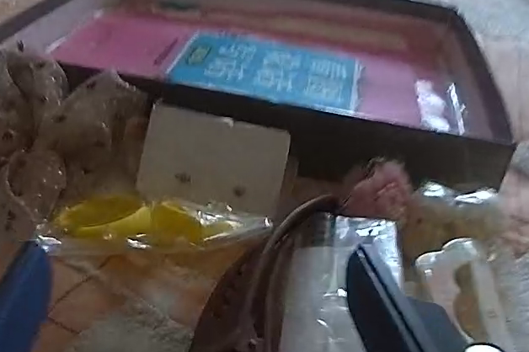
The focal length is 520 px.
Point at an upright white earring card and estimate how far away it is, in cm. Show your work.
Position in the image: (212, 158)
Edge pixels: (143, 147), (283, 179)
Size in the image = sqrt((283 - 143)**2 + (179 - 147)**2) = 144 px
True size ~ 6.4 cm
Depth = focal length * true size / size in the image = 520 * 6.4 / 144 = 23.1 cm
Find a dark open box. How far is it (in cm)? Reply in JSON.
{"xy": [482, 150], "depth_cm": 21.3}
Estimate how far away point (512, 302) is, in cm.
17.4
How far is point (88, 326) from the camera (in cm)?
16.6
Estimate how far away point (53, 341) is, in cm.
16.1
